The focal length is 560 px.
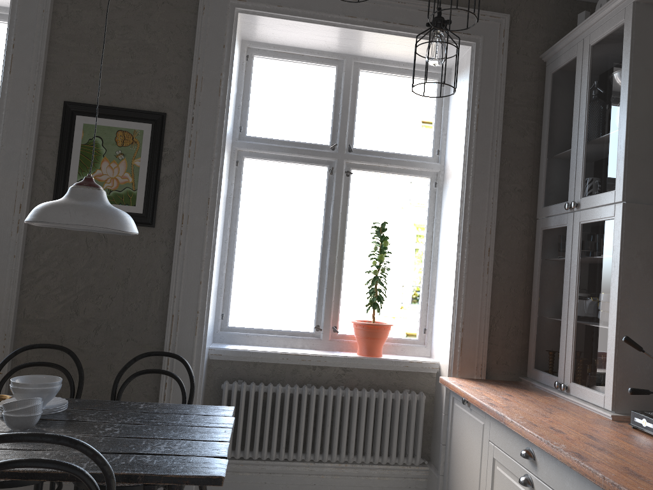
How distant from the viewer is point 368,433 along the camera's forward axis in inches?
127

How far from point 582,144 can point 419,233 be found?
4488 mm

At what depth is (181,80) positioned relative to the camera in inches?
120

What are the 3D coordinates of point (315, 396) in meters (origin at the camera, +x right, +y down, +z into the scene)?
(-0.20, 0.86, 3.19)

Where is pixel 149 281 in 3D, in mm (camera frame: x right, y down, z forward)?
(-1065, 194, 2986)

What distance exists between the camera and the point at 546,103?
3257 mm

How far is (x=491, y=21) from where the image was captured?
330 cm

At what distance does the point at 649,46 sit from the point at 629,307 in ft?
3.82

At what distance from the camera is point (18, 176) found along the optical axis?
2.89 meters

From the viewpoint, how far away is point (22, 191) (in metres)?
2.89

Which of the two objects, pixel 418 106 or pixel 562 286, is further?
pixel 418 106

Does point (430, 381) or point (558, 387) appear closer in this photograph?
point (558, 387)

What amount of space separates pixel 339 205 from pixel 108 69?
1.49m

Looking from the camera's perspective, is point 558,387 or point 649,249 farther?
point 558,387

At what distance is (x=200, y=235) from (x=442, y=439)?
1.72 m

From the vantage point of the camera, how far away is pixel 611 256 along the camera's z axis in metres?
2.52

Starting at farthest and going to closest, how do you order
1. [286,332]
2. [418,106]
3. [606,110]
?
[418,106]
[286,332]
[606,110]

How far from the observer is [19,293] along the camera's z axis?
9.49ft

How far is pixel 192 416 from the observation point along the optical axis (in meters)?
2.35

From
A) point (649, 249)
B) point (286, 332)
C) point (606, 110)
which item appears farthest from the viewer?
point (286, 332)

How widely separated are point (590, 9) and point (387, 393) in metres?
2.61

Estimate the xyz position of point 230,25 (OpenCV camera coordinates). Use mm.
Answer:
(-658, -1198, 3088)

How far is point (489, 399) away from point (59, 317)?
2.19 metres
